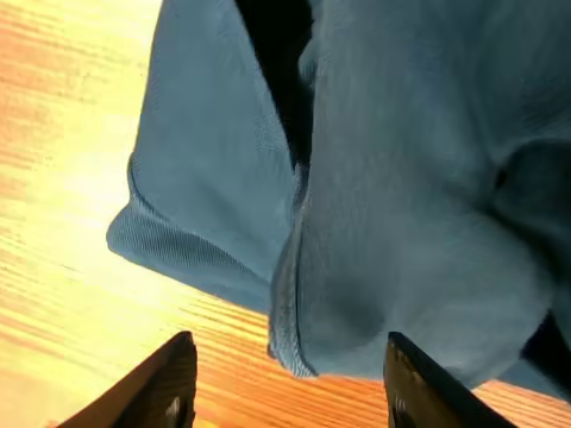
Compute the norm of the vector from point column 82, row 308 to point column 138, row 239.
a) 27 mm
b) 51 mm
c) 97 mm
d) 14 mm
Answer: c) 97 mm
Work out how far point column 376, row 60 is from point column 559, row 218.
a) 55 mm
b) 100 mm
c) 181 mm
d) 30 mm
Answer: b) 100 mm
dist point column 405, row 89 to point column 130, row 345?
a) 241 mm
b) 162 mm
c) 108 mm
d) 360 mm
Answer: a) 241 mm
